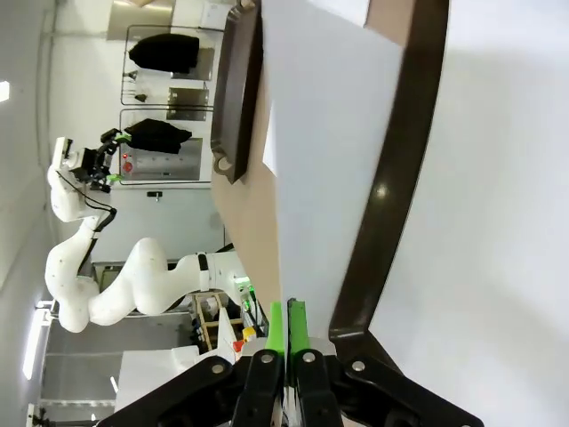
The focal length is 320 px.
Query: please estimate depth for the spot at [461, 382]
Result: 19cm.
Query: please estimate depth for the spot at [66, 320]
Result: 85cm.
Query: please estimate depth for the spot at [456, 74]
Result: 18cm.
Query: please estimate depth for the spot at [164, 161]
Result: 417cm.
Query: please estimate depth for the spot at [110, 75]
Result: 324cm.
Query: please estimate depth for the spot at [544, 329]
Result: 13cm.
